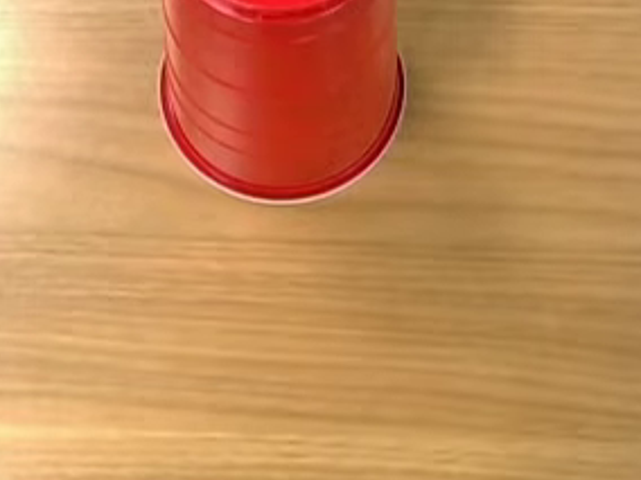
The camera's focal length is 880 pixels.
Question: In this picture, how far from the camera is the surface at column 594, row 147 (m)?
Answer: 0.357 m.

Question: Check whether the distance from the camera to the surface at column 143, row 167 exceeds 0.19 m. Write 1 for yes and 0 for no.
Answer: 1

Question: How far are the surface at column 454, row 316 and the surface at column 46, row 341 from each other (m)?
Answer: 0.157 m.

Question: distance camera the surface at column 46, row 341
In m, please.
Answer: 0.330 m.

